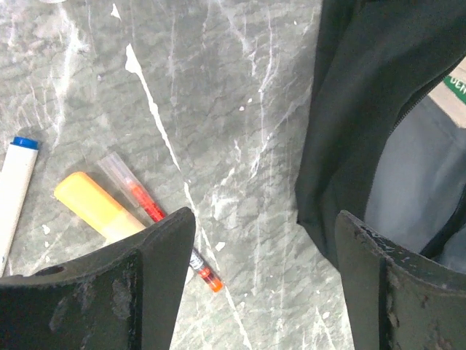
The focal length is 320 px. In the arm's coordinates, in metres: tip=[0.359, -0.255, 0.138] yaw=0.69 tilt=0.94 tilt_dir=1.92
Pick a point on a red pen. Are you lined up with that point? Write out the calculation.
Red pen: at (151, 211)
Spot straight below the gripper: (205, 193)
Error right in the picture ≈ -0.043 m
Error up in the picture ≈ -0.013 m
Picture right, in the arm's axes = (cos(yaw), sin(yaw)) = (cos(0.69), sin(0.69)) = (0.771, 0.637)
Picture up, in the arm's axes = (-sin(yaw), cos(yaw)) = (-0.637, 0.771)
Move = error right * picture right + error up * picture up = -0.043 * (0.771, 0.637) + (-0.013) * (-0.637, 0.771) = (-0.025, -0.037) m
Target = tip + move = (0.359, -0.255) + (-0.025, -0.037) = (0.334, -0.292) m
Distance to move = sqrt((-0.025)^2 + (-0.037)^2) = 0.045 m
Lined up (within 0.02 m)? 0.045 >= 0.02, so no
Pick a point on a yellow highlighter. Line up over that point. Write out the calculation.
Yellow highlighter: at (97, 207)
Spot straight below the gripper: (205, 193)
Error right in the picture ≈ -0.079 m
Error up in the picture ≈ -0.008 m
Picture right, in the arm's axes = (cos(yaw), sin(yaw)) = (cos(0.69), sin(0.69)) = (0.771, 0.637)
Picture up, in the arm's axes = (-sin(yaw), cos(yaw)) = (-0.637, 0.771)
Move = error right * picture right + error up * picture up = -0.079 * (0.771, 0.637) + (-0.008) * (-0.637, 0.771) = (-0.056, -0.056) m
Target = tip + move = (0.359, -0.255) + (-0.056, -0.056) = (0.303, -0.311) m
Distance to move = sqrt((-0.056)^2 + (-0.056)^2) = 0.079 m
Already lined up (within 0.02 m)? 0.079 >= 0.02, so no
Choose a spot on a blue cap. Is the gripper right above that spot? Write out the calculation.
Blue cap: at (24, 143)
Spot straight below the gripper: (205, 193)
Error right in the picture ≈ -0.121 m
Error up in the picture ≈ 0.035 m
Picture right, in the arm's axes = (cos(yaw), sin(yaw)) = (cos(0.69), sin(0.69)) = (0.771, 0.637)
Picture up, in the arm's axes = (-sin(yaw), cos(yaw)) = (-0.637, 0.771)
Move = error right * picture right + error up * picture up = -0.121 * (0.771, 0.637) + 0.035 * (-0.637, 0.771) = (-0.116, -0.050) m
Target = tip + move = (0.359, -0.255) + (-0.116, -0.050) = (0.243, -0.305) m
Distance to move = sqrt((-0.116)^2 + (-0.050)^2) = 0.126 m
Lined up (within 0.02 m)? 0.126 >= 0.02, so no
